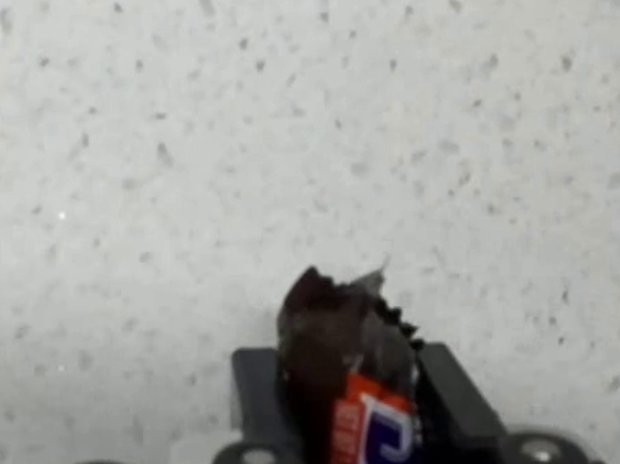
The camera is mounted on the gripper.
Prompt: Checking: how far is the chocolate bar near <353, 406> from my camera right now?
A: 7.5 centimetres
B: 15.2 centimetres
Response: B

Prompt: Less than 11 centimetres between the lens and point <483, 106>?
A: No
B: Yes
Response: A

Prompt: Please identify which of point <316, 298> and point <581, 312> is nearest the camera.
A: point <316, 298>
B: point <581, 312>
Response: A

